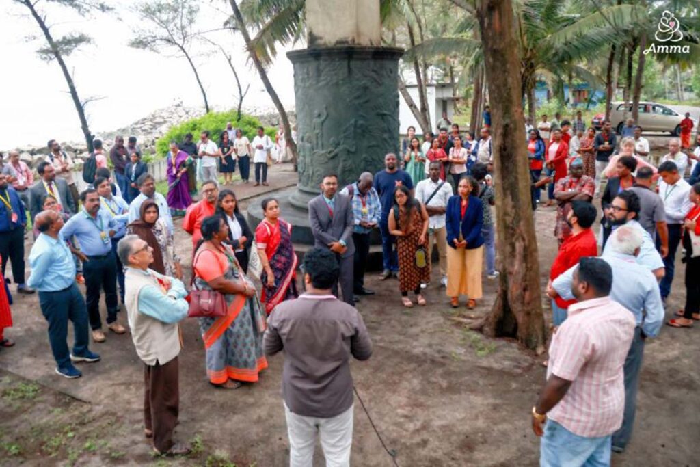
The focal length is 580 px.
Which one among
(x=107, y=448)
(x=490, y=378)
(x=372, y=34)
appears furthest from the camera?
(x=372, y=34)

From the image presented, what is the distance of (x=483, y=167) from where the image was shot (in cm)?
684

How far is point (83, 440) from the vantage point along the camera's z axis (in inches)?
173

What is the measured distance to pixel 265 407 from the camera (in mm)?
4816

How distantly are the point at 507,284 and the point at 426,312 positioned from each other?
123 centimetres

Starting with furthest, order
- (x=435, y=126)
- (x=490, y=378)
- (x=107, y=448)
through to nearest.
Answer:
(x=435, y=126)
(x=490, y=378)
(x=107, y=448)

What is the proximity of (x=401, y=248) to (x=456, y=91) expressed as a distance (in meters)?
30.0

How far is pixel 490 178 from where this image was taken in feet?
26.4

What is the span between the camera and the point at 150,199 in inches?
249

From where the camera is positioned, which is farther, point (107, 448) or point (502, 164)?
point (502, 164)

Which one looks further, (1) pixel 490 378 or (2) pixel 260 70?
(2) pixel 260 70

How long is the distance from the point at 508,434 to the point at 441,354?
139 cm

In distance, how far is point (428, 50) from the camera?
16.0 meters

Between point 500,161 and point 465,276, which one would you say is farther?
point 465,276

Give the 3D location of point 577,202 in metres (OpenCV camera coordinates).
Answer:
(1.73, -0.23, 4.45)

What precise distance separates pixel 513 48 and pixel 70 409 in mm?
4968

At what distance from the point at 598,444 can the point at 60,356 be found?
14.8ft

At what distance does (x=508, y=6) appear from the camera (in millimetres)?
5270

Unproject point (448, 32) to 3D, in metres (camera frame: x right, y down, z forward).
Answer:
(5.56, -11.38, 33.06)

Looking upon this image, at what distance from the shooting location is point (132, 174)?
10.4 meters

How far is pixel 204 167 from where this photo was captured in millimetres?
13180

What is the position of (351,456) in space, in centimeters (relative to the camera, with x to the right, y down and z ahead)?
(1, 158, 414)

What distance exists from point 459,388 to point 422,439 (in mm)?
847
